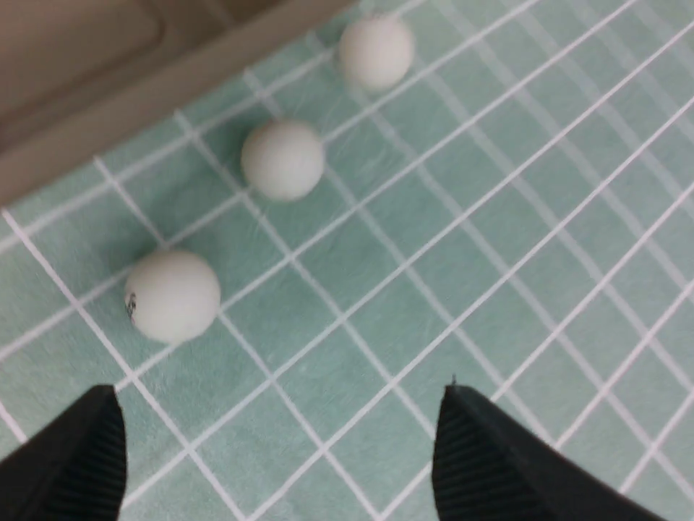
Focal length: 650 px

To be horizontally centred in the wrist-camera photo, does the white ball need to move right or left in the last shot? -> right
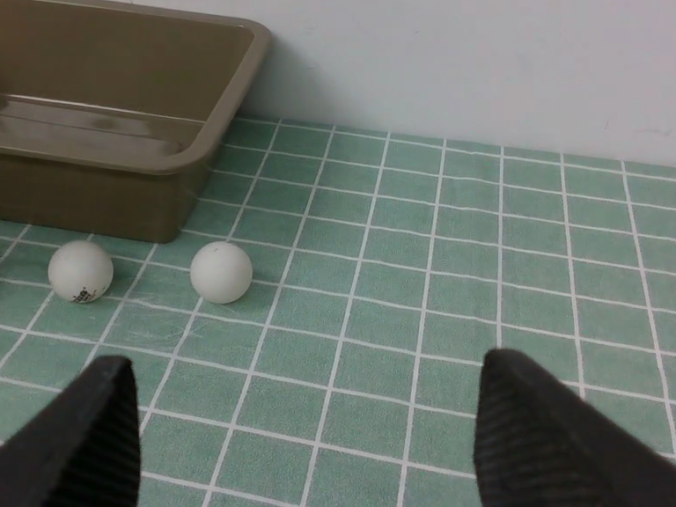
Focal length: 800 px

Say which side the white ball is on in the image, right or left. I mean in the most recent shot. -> left
